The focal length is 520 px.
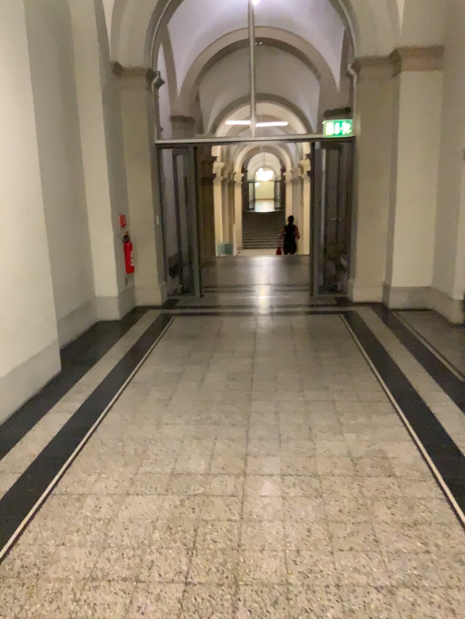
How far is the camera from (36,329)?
158 inches

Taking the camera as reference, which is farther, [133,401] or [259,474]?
[133,401]

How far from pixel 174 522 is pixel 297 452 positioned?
2.97 feet

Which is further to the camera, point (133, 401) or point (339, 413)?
point (133, 401)

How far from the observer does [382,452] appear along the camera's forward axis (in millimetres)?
3002

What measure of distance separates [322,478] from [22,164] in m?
2.97

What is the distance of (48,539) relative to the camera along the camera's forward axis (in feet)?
7.66

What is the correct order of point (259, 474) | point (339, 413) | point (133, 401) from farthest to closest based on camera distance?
point (133, 401) → point (339, 413) → point (259, 474)

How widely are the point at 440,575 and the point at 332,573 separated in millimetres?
424

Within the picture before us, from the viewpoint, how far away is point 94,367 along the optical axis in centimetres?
457

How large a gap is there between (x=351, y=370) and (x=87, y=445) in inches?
87.3

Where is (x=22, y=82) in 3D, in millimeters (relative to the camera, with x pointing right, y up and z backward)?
(-1506, 1586, -3742)

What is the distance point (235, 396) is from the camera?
3.87m

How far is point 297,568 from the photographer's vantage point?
2.12m

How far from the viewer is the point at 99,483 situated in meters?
2.76

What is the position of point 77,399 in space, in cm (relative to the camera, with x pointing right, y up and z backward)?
(-115, -72, -390)

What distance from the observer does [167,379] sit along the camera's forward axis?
167 inches

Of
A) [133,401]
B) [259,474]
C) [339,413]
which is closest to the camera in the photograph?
[259,474]

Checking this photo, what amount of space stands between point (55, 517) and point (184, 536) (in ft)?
2.13

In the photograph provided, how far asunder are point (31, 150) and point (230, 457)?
8.69ft

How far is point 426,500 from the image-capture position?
100 inches

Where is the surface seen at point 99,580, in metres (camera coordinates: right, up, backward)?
(-0.53, -1.11, -2.08)
